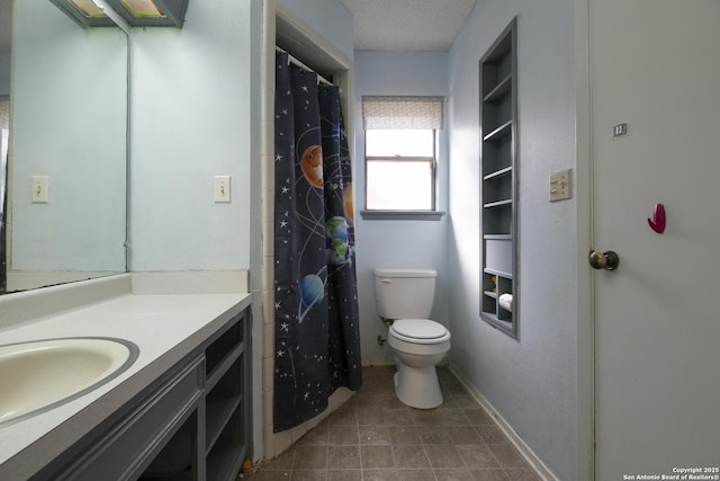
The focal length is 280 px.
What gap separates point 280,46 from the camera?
5.31 feet

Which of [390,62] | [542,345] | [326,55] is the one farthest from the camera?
[390,62]

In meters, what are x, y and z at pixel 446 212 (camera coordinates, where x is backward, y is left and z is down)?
(-2.32, -0.70, -0.23)

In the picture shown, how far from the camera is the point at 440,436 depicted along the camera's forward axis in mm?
1490

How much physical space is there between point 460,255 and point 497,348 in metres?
0.71

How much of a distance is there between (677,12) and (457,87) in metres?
1.55

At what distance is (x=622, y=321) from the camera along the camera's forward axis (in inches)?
32.7

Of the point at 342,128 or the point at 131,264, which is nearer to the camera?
the point at 131,264

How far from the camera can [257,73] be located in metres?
1.29

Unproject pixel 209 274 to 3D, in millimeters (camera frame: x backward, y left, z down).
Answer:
(-1226, 647, 145)

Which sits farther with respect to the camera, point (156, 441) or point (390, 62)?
point (390, 62)

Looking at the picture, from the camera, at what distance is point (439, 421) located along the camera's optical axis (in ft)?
5.29

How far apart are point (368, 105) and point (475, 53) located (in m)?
0.83

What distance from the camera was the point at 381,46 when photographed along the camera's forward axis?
2268 mm

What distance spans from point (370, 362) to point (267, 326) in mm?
1235

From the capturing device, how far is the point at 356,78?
231cm

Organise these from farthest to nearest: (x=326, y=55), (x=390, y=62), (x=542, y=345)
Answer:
(x=390, y=62) > (x=326, y=55) > (x=542, y=345)

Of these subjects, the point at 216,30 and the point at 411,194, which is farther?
the point at 411,194

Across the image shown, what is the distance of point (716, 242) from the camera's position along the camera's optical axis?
63 cm

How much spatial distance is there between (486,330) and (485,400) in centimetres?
42

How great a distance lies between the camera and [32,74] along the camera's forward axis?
2.94 ft

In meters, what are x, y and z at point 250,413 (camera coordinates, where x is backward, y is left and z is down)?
(-1.24, 0.48, 0.75)

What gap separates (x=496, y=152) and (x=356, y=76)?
4.27 feet
